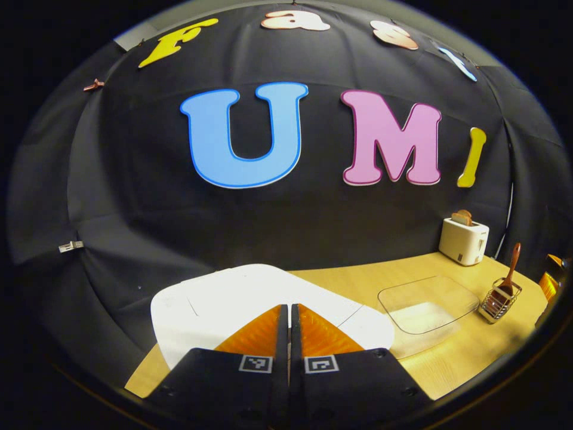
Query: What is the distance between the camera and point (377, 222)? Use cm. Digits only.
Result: 56.2
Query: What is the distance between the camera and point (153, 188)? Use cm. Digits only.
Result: 46.1
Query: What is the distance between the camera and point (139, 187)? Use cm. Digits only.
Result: 45.4
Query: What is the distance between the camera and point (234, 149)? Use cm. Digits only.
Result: 45.0
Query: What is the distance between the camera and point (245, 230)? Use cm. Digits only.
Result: 53.5
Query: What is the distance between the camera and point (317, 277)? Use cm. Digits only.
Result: 60.1
